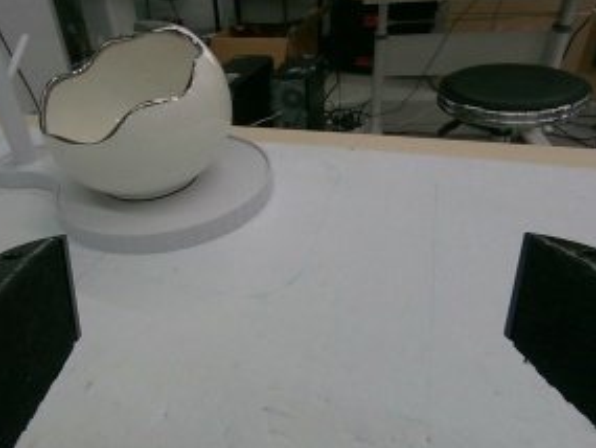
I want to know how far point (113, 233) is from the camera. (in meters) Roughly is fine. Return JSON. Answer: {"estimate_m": 0.28}
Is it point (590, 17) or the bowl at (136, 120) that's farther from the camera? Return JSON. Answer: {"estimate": "point (590, 17)"}
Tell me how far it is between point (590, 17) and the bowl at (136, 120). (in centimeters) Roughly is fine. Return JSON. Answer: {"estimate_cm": 219}
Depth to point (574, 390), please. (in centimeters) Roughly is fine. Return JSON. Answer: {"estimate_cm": 8}
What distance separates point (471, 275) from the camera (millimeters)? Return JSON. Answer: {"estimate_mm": 265}
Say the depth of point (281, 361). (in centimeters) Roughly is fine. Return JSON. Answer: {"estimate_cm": 21}
